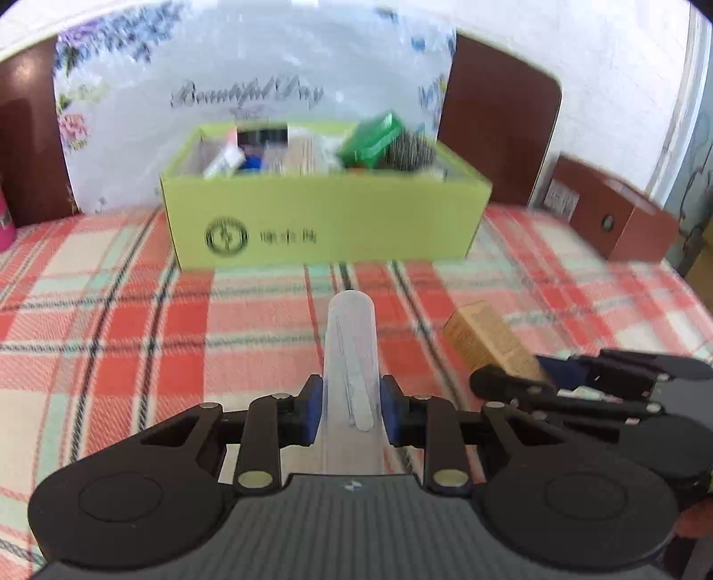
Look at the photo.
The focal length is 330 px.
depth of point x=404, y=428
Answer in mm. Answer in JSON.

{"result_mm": 96}

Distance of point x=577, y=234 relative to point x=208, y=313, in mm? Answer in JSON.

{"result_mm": 538}

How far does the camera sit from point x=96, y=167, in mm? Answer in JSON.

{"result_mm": 291}

